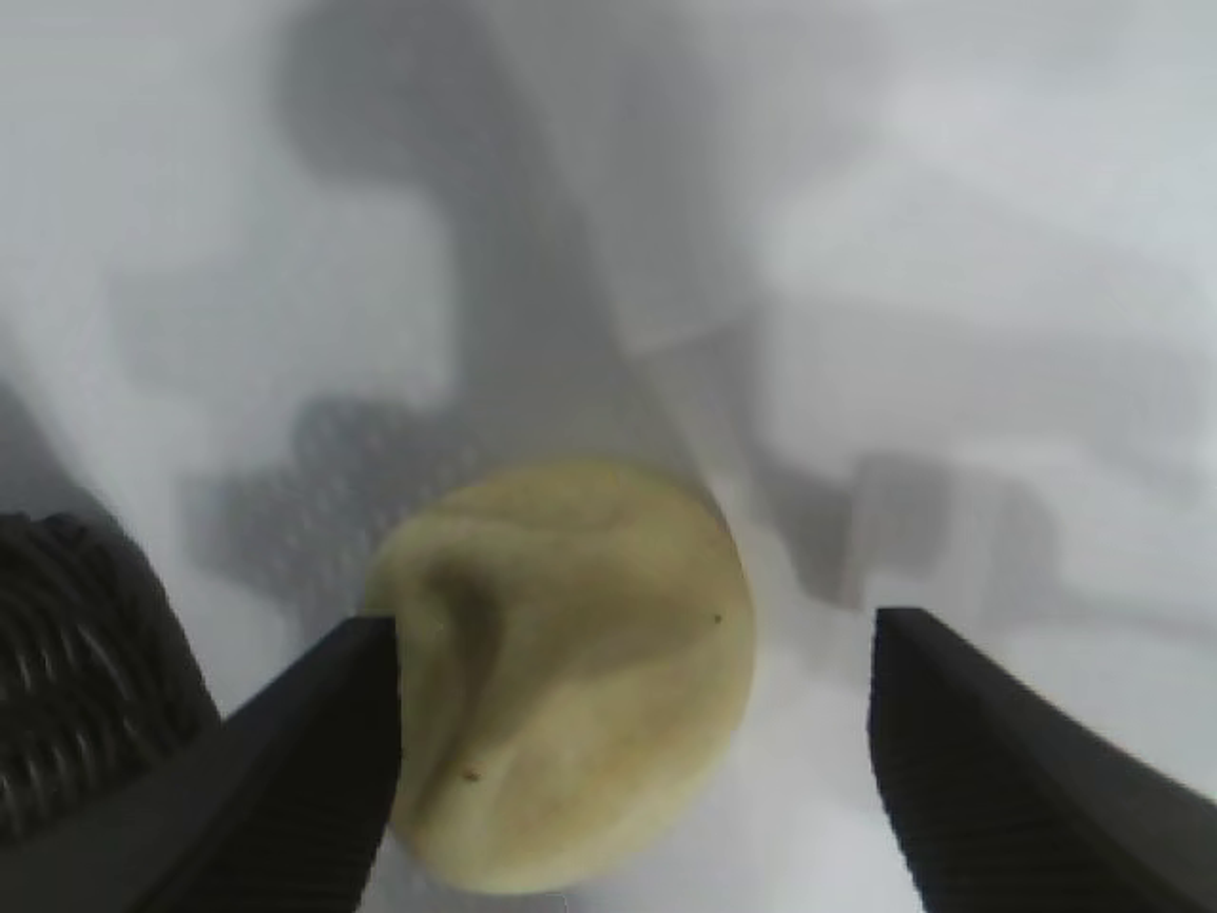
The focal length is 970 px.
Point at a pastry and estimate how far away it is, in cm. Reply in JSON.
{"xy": [573, 666], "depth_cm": 12.5}
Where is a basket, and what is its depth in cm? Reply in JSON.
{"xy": [77, 723], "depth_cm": 17.2}
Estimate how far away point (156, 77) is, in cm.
18.5
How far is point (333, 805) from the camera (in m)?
0.101
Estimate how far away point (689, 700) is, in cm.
13.3
